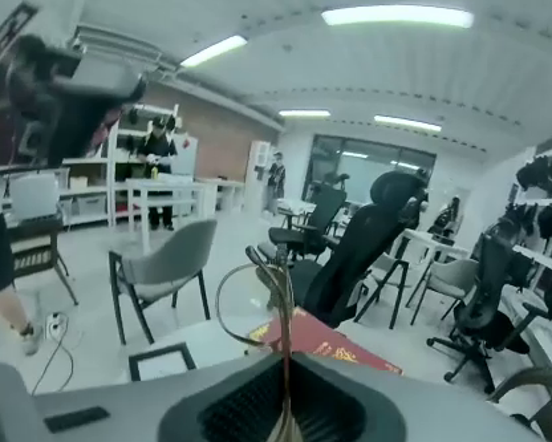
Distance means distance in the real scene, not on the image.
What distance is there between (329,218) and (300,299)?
1.101 m

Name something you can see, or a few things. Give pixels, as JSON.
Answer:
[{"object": "glasses", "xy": [251, 299]}]

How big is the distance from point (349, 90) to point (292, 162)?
9.335 ft

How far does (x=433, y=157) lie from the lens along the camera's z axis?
13.096 feet

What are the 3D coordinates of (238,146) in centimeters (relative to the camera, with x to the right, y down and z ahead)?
(-100.9, -199.3, 530.8)

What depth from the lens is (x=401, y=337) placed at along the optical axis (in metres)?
1.316

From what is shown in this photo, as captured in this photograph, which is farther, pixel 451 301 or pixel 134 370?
pixel 451 301

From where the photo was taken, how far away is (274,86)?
4028mm

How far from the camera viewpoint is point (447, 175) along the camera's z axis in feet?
12.193

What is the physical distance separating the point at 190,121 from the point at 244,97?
1501 millimetres

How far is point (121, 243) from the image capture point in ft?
7.387

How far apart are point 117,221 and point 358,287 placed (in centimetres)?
371.7

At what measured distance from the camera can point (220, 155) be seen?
4.986m

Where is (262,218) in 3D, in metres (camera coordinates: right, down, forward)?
(-0.341, -0.070, 4.911)

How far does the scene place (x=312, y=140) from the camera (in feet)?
18.574

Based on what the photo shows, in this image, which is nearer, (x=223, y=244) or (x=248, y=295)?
(x=248, y=295)

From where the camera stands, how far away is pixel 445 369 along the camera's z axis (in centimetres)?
93.3

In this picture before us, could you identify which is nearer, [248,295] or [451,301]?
[248,295]
